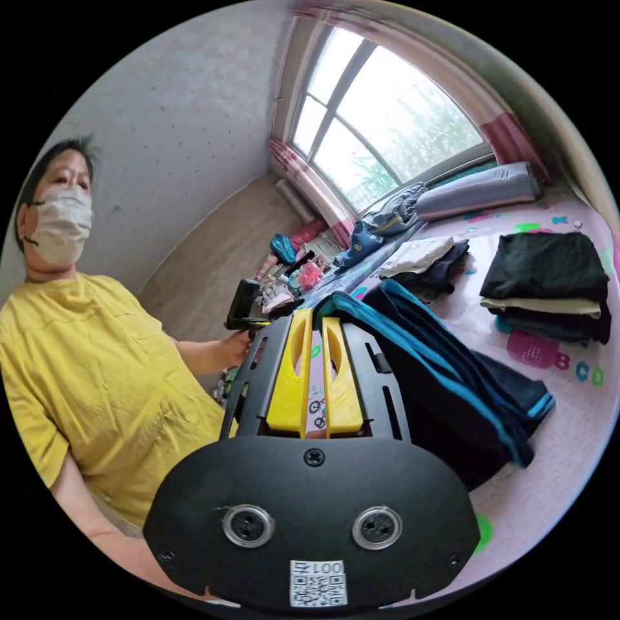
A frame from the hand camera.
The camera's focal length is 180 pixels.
Between the surface at <293, 278> and the surface at <182, 302>, the nearer to the camera turns out to be the surface at <293, 278>.
Looking through the camera, the surface at <421, 267> is about 0.6 m away.
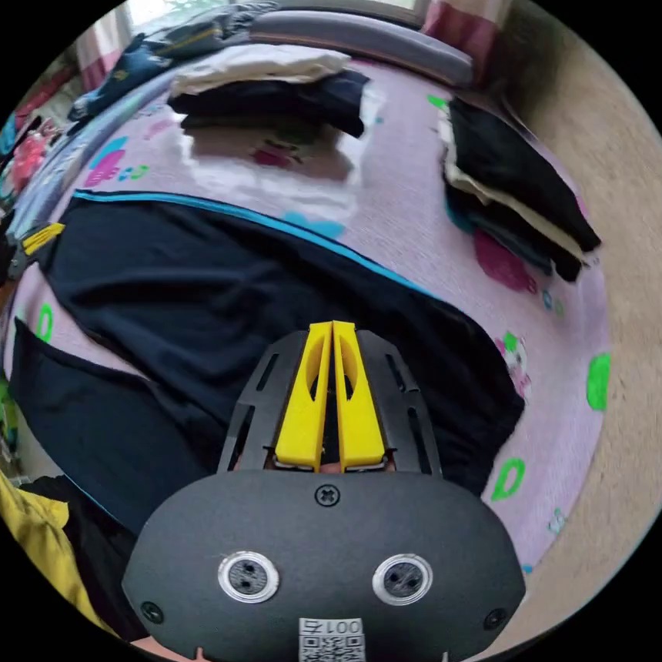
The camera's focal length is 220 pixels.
Between the surface at <212, 188> and the surface at <379, 142>, the nearer to the camera turns out to be the surface at <212, 188>.
Looking through the camera, the surface at <443, 398> is about 0.2 m away.
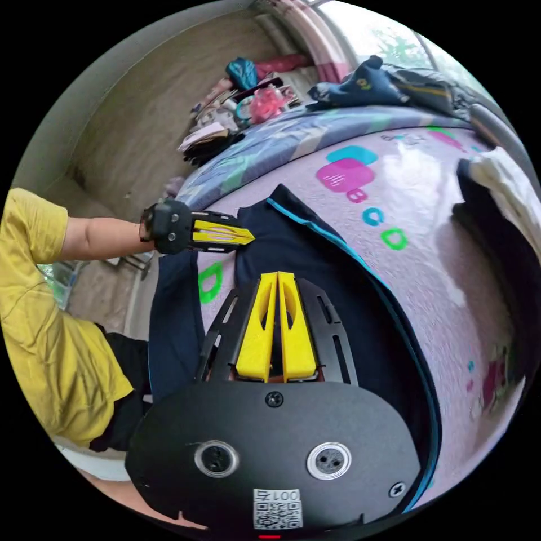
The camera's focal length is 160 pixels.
Between the surface at <262, 235> and the surface at <342, 258>, the nearer to the camera turns out to be the surface at <342, 258>.
Looking through the camera, the surface at <240, 165> is about 0.5 m away.
